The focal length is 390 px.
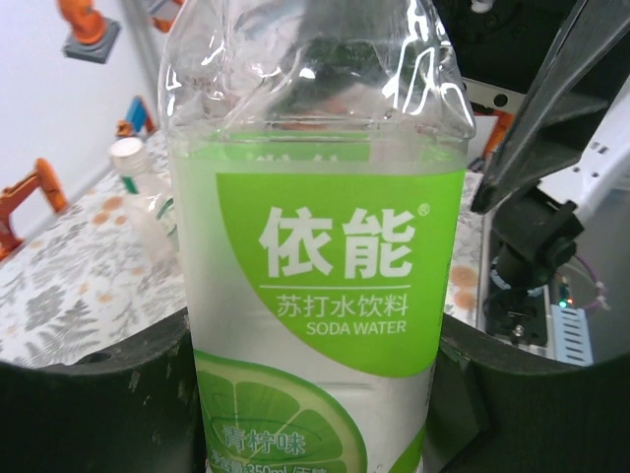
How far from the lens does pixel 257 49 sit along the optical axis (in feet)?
0.222

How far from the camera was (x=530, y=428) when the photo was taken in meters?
0.053

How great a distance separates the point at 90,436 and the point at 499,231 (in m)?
0.488

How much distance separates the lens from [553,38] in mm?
166

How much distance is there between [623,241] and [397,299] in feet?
2.229

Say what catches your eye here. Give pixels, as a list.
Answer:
- green soda-water label [325, 246]

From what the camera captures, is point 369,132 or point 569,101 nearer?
point 369,132

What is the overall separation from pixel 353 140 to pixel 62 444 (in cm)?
5.9

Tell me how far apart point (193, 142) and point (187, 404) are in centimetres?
5.8

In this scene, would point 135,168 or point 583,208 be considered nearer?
point 583,208

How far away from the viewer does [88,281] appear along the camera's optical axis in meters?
0.573

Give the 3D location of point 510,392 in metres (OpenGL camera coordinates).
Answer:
(0.027, -0.021, -0.051)

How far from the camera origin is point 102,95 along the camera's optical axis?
30.19 inches

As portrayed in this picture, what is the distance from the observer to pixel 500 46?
0.583 ft

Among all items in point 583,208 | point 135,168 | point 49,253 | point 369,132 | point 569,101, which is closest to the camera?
point 369,132

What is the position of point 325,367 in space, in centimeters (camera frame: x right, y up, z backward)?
(0.3, -2.4, -7.0)

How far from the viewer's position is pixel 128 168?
1.469ft

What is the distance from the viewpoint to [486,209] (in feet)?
0.404
